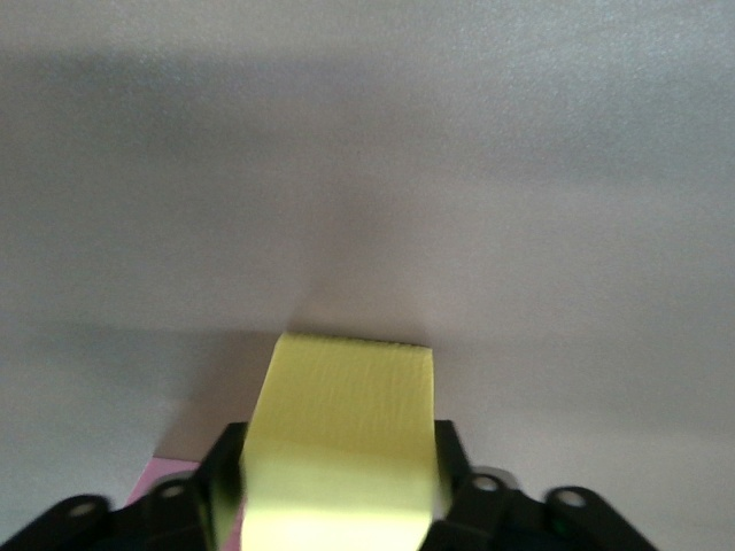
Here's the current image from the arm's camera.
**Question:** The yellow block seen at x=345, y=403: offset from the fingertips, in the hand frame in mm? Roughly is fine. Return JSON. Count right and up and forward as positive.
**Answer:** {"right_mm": 2, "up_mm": 19, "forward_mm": -11}

